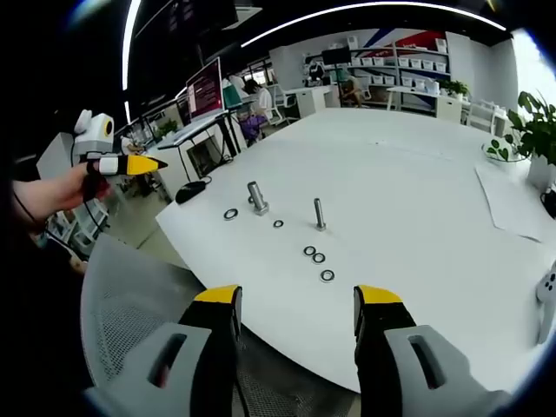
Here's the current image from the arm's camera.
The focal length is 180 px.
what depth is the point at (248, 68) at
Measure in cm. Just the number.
427.6

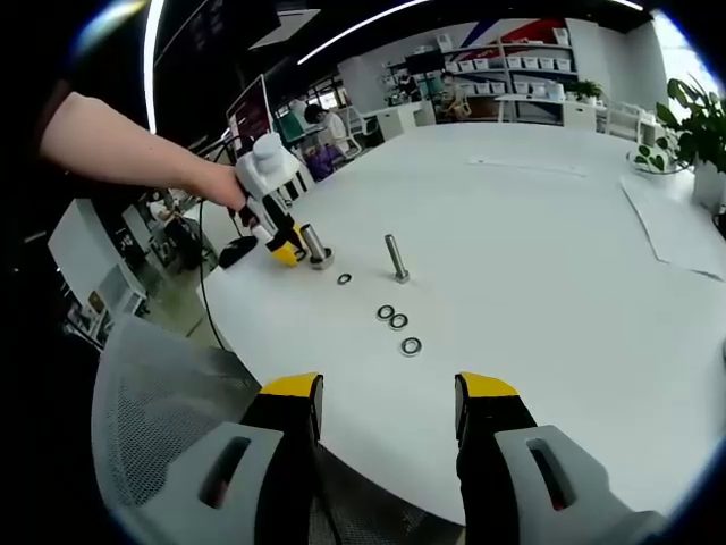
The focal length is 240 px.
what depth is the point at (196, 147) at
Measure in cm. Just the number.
365.8

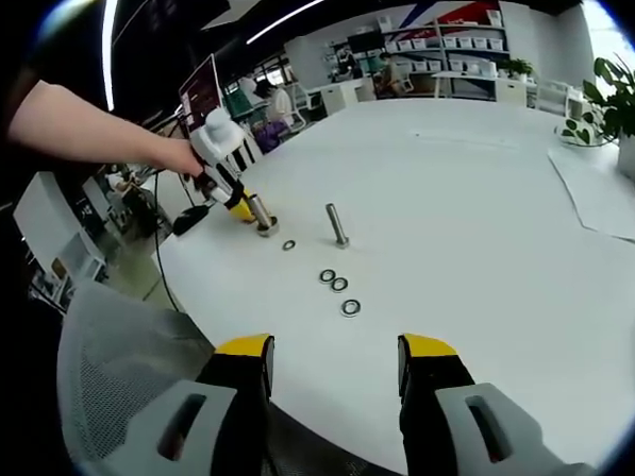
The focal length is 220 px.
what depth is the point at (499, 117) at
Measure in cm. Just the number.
47.1

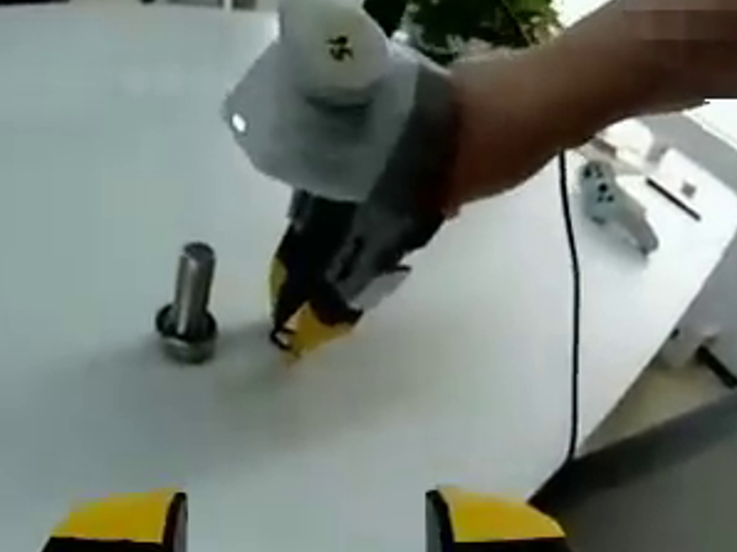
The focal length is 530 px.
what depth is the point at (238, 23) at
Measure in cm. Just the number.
103.6

